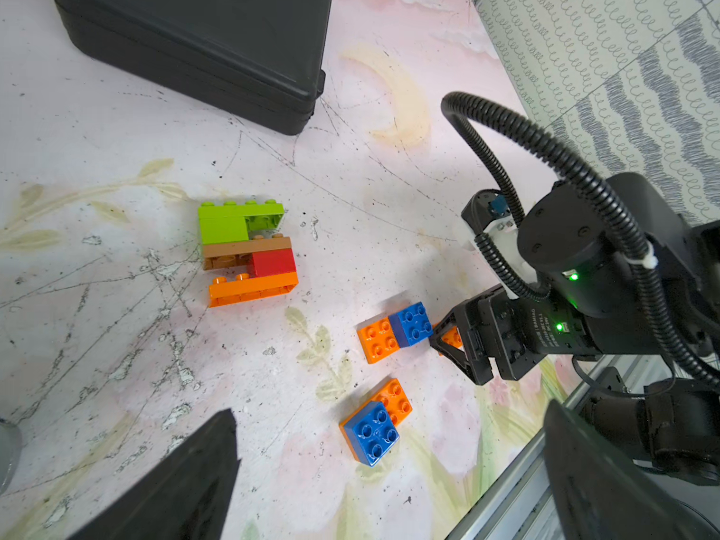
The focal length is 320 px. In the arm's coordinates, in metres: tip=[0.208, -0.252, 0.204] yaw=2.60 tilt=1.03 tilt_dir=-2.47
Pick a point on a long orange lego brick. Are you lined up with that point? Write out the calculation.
Long orange lego brick: pixel (391, 396)
Going straight down, the gripper lands at: (266, 421)
Error right in the picture: about 0.104 m
Error up in the picture: about 0.018 m
Picture right, in the arm's axes = (cos(yaw), sin(yaw)) = (cos(2.60), sin(2.60)) = (-0.857, 0.516)
Picture up, in the arm's axes = (-sin(yaw), cos(yaw)) = (-0.516, -0.857)
Move = error right * picture right + error up * picture up = 0.104 * (-0.857, 0.516) + 0.018 * (-0.516, -0.857) = (-0.098, 0.038) m
Goal = tip + move = (0.208, -0.252) + (-0.098, 0.038) = (0.110, -0.214) m
Length of the move = sqrt((-0.098)^2 + 0.038^2) = 0.105 m
Lined up (within 0.02 m)? 0.105 >= 0.02, so no
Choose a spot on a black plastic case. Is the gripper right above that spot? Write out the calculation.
Black plastic case: pixel (223, 34)
Going straight down, the gripper lands at: (266, 421)
Error right in the picture: about -0.092 m
Error up in the picture: about 0.263 m
Picture right, in the arm's axes = (cos(yaw), sin(yaw)) = (cos(2.60), sin(2.60)) = (-0.857, 0.516)
Picture up, in the arm's axes = (-sin(yaw), cos(yaw)) = (-0.516, -0.857)
Move = error right * picture right + error up * picture up = -0.092 * (-0.857, 0.516) + 0.263 * (-0.516, -0.857) = (-0.057, -0.273) m
Goal = tip + move = (0.208, -0.252) + (-0.057, -0.273) = (0.151, -0.525) m
Length of the move = sqrt((-0.057)^2 + (-0.273)^2) = 0.279 m
Lined up (within 0.02 m)? 0.279 >= 0.02, so no
